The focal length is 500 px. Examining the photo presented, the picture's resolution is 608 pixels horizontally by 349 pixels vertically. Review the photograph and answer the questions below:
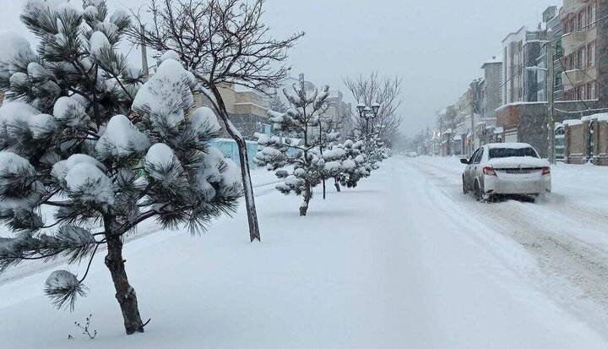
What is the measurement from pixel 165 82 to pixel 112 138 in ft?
1.59

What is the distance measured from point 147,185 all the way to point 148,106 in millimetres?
513

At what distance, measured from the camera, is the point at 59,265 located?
7.24 meters

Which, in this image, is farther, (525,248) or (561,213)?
(561,213)

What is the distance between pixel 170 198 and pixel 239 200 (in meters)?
0.54

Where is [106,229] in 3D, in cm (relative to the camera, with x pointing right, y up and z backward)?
(-137, -38, -344)

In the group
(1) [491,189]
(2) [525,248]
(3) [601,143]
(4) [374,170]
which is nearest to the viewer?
(2) [525,248]

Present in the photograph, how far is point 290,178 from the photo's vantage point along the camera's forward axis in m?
10.7

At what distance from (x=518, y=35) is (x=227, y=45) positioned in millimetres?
65776

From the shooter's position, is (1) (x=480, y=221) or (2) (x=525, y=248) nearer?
(2) (x=525, y=248)

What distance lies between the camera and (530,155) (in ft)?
43.8

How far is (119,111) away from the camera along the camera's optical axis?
3.63m

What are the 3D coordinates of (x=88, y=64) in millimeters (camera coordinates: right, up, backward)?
(-1533, 780, -3525)

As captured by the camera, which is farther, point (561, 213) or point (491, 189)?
point (491, 189)

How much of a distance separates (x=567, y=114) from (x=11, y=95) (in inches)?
1763

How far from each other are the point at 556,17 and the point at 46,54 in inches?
2314

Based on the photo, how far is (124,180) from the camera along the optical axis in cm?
315

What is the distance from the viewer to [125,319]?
145 inches

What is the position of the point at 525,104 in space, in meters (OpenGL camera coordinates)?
(19.00, 6.01, -42.53)

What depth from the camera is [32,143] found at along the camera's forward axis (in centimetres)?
316

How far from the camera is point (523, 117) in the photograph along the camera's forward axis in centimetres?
4238

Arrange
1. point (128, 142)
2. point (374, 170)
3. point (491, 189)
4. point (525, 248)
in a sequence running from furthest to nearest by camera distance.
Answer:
point (374, 170)
point (491, 189)
point (525, 248)
point (128, 142)

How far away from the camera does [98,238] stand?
994 centimetres
